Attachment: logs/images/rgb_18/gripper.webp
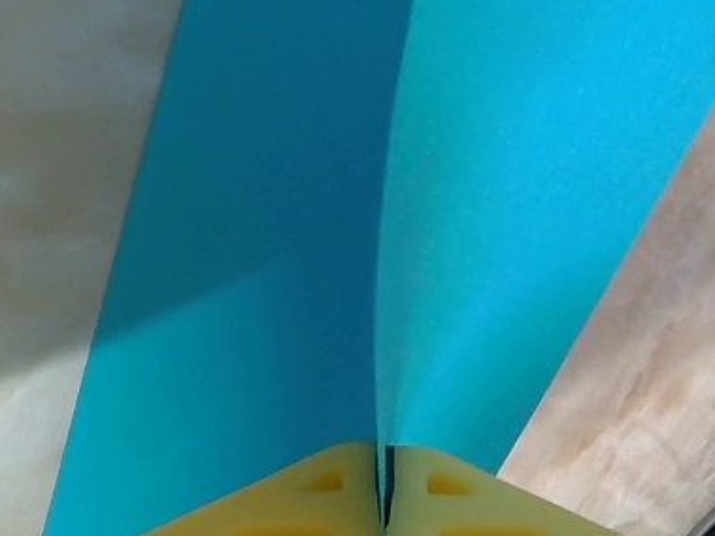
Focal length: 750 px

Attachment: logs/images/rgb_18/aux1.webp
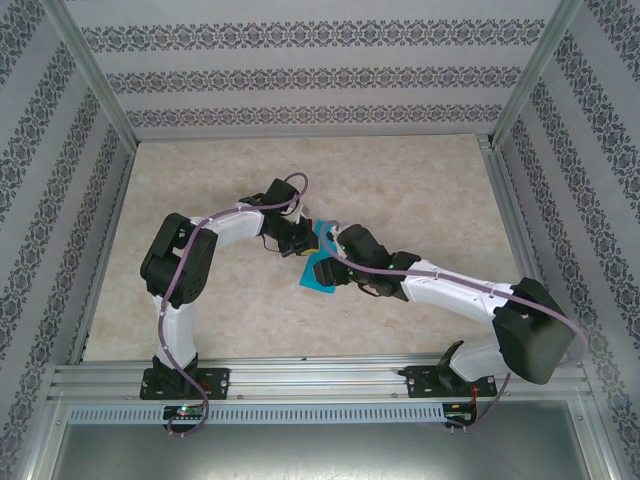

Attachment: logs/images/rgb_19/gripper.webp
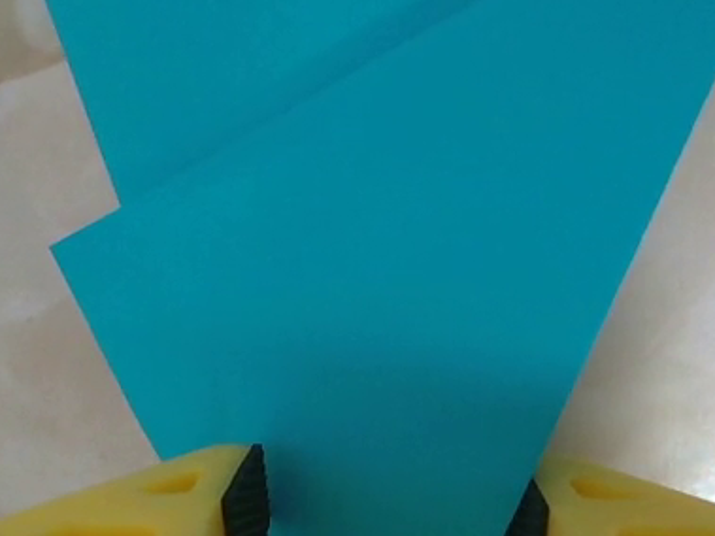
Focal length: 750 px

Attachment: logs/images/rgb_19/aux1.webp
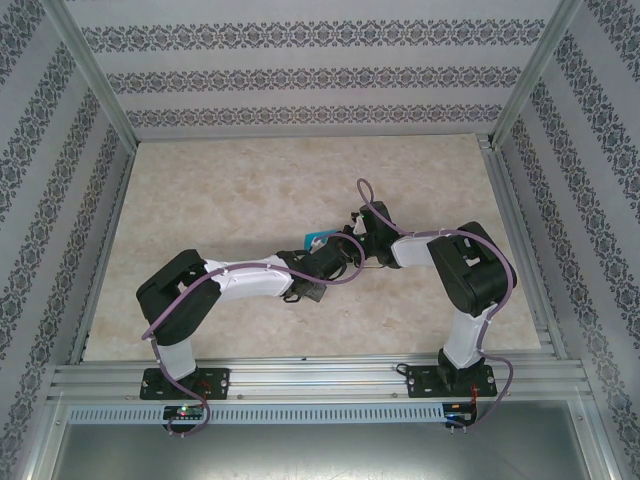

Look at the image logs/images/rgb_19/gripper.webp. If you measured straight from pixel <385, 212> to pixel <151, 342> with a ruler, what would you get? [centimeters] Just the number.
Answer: 3.8
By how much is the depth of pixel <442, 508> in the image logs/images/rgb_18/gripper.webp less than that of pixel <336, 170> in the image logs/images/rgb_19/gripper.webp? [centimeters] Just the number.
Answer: 2.3
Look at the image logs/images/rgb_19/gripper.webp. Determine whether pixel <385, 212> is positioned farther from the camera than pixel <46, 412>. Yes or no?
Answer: No.
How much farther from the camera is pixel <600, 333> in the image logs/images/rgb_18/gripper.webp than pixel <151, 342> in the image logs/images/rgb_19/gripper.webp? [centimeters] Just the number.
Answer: 10.7
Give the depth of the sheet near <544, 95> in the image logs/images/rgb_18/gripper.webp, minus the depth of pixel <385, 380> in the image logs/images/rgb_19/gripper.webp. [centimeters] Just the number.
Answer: 4.4
